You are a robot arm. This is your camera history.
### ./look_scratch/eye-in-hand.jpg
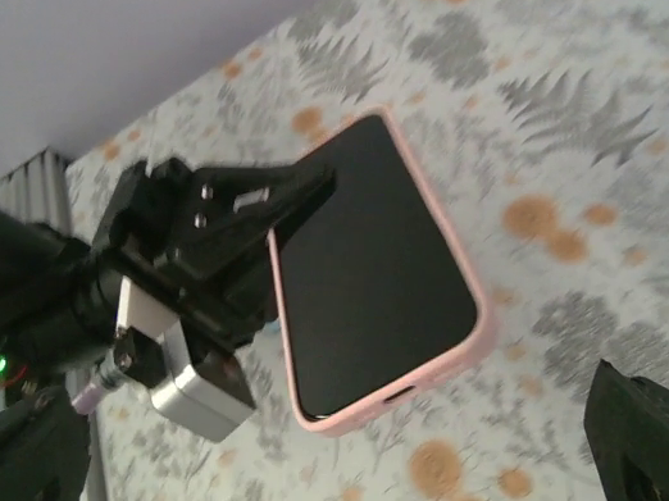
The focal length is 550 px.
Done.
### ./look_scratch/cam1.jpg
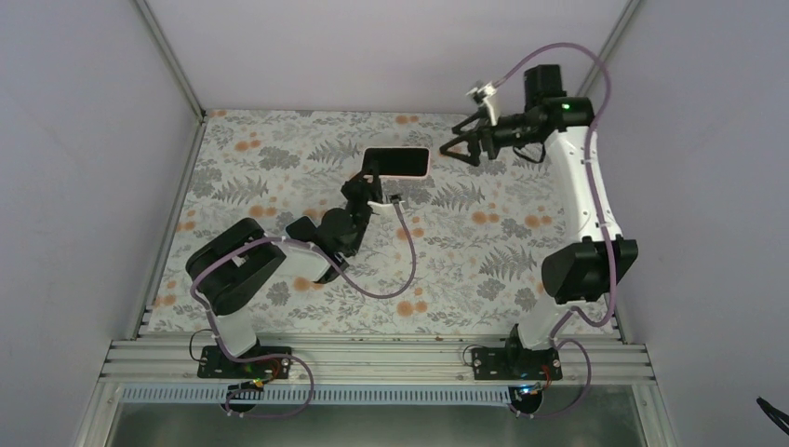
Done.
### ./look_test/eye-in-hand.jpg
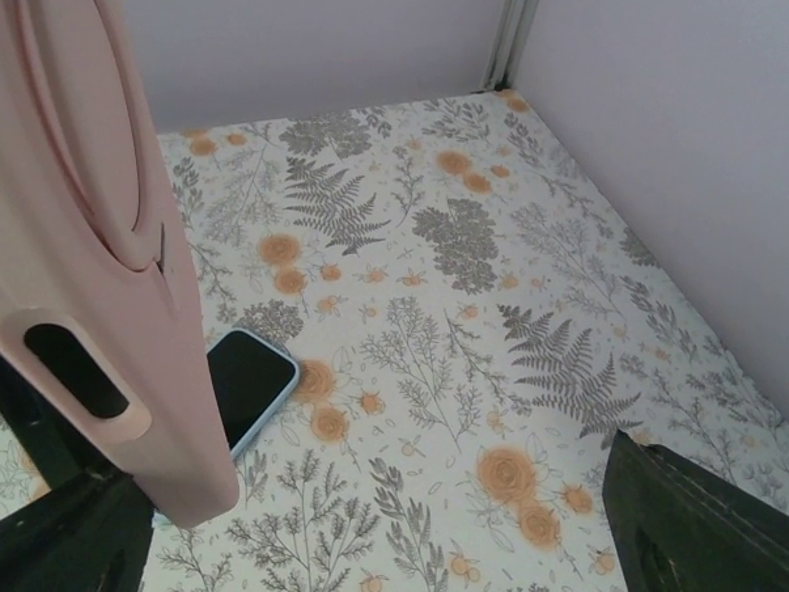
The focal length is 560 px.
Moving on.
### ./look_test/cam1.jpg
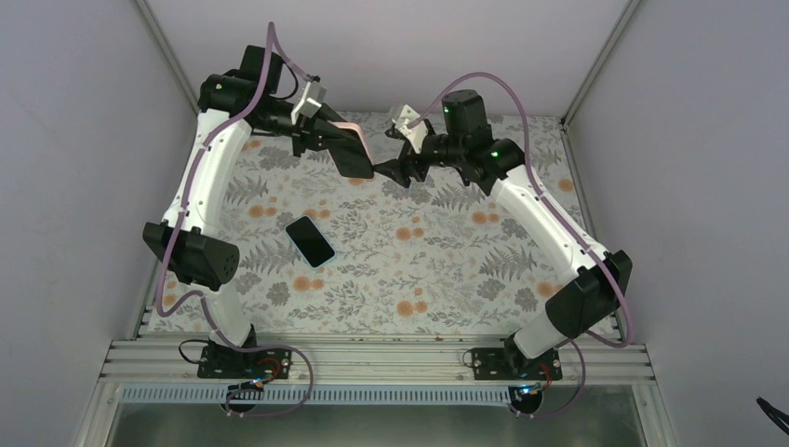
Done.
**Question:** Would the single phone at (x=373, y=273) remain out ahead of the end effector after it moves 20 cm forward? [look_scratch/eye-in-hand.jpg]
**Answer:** No.

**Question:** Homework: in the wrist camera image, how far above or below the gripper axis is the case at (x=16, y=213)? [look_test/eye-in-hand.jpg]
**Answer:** Up by 5.2 cm.

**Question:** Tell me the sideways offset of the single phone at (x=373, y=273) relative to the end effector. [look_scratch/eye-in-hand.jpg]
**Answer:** Right by 0.9 cm.

